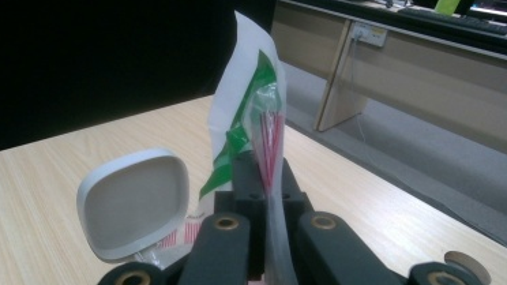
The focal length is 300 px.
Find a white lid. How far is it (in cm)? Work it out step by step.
Position in the image: (134, 191)
Edge pixels: (84, 227), (187, 175)
Span in the image = √((187 - 84)² + (227 - 175)²) = 115 px
Actual span ≈ 7.5 cm
Depth = focal length × actual span / span in the image = 300 × 7.5 / 115 = 19.6 cm
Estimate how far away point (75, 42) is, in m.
0.741
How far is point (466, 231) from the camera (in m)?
0.420
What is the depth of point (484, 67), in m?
1.269
